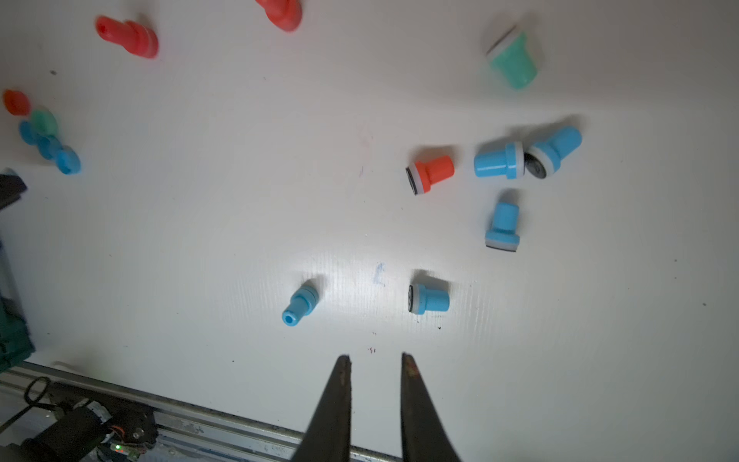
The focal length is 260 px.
- the small blue plastic stamp at column 304, row 300 forward separation from the gripper tips along the approach axis: 0.145 meters
- fingertip advance needed to reach the blue cap at column 501, row 238: 0.121 meters
- L/R offset from the gripper to the small blue plastic stamp at column 304, row 300: 0.075 meters to the left
